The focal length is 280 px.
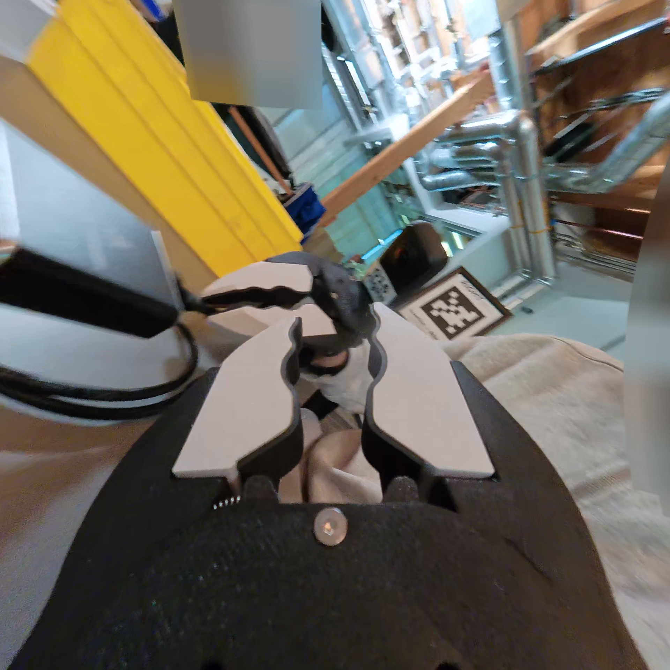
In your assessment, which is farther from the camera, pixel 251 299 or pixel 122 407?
pixel 251 299

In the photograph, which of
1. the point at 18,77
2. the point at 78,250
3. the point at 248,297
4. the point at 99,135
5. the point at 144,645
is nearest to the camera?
the point at 144,645

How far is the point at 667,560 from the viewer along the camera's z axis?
0.188 m

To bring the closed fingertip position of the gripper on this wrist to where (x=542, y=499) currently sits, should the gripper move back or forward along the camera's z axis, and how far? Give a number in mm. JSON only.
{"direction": "back", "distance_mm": 87}

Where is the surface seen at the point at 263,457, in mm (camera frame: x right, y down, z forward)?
(-17, 29, 67)

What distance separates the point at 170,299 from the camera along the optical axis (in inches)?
4.37

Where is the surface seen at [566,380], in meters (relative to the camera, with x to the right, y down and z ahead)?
(0.262, 0.052, 0.318)

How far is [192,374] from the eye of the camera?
0.188 metres

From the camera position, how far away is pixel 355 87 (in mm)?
4961

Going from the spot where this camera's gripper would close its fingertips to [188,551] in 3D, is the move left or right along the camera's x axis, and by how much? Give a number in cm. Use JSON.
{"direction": "left", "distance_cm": 2.3}

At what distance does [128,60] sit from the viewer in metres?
0.249

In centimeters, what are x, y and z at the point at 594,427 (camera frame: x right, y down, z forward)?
(25.1, 8.9, 27.2)

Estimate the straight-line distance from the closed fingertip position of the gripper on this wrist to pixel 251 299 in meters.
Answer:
0.079

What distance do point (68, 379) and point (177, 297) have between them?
0.065m

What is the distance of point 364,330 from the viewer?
0.243 metres

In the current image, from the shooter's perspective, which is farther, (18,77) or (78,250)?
(18,77)

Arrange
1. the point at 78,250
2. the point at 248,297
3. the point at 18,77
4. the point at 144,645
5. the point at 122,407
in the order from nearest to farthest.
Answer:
the point at 144,645 → the point at 78,250 → the point at 122,407 → the point at 248,297 → the point at 18,77

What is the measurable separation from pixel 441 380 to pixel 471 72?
3994 mm

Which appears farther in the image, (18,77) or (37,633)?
(18,77)

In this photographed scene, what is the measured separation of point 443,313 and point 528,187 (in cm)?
220.4

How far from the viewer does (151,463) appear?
0.064 meters

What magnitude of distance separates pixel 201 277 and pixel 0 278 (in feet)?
0.805

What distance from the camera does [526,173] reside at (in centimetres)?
226.6

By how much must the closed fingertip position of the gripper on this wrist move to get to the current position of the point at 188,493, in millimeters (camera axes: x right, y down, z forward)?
(-29, 43, -85)

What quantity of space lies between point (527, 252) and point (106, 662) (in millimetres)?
3579

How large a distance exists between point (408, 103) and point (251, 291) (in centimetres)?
435.2

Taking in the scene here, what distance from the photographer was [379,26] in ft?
11.291
